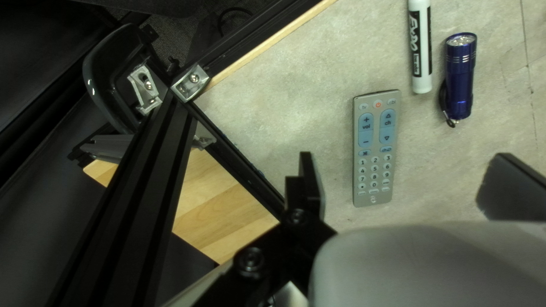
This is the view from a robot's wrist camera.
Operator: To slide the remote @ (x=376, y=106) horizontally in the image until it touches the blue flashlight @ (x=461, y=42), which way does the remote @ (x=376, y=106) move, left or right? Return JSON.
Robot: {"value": "right"}
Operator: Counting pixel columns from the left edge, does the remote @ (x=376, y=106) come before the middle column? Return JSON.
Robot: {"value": "no"}
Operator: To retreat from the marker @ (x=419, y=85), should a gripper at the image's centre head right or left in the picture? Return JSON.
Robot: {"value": "left"}
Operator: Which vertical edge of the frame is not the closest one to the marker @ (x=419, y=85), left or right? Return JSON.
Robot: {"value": "left"}
